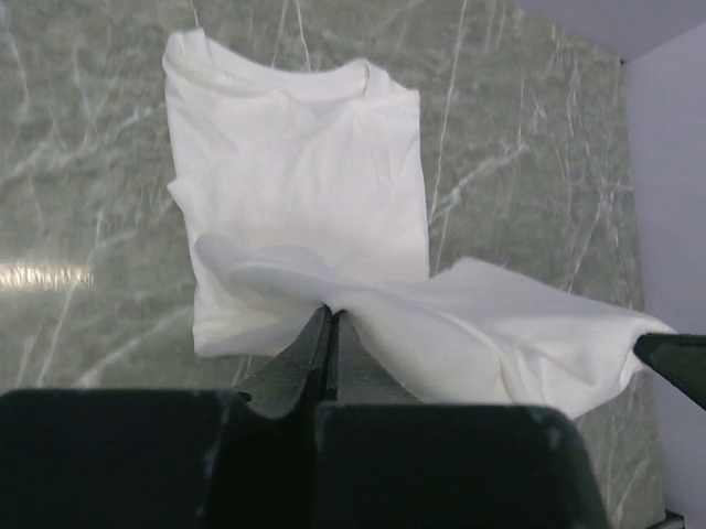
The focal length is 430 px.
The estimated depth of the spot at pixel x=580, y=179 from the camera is 59 centimeters.
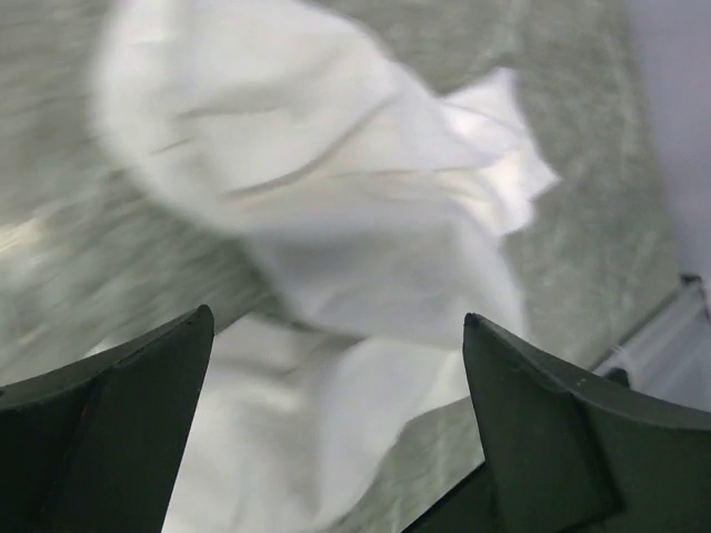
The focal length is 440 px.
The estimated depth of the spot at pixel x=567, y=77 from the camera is 41 centimeters.
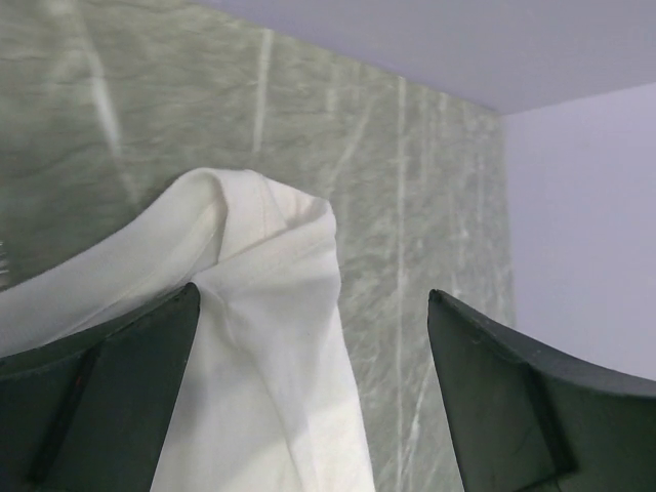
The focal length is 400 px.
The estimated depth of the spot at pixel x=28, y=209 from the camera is 11 centimeters.
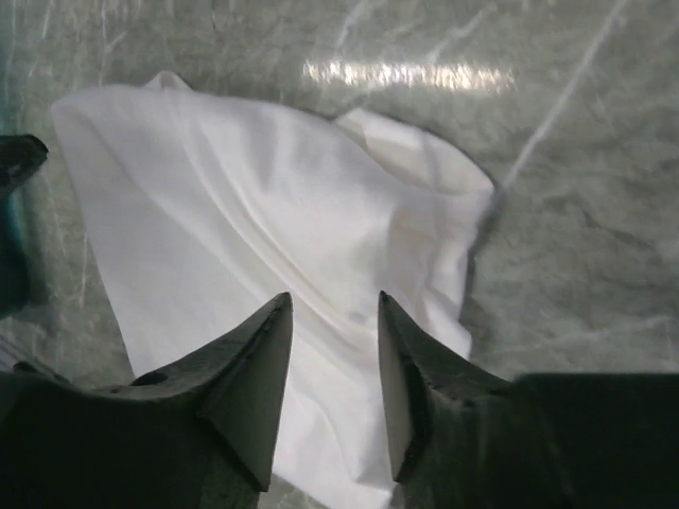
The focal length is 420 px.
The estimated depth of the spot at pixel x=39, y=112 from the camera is 37 centimeters.
